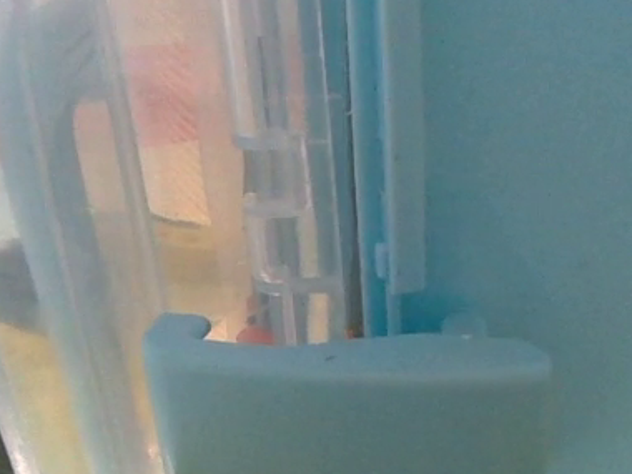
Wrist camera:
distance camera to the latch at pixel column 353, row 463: 72 mm
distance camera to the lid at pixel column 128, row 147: 90 mm
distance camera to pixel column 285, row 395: 72 mm
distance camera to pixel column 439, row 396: 69 mm
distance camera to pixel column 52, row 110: 91 mm
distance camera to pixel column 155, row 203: 91 mm
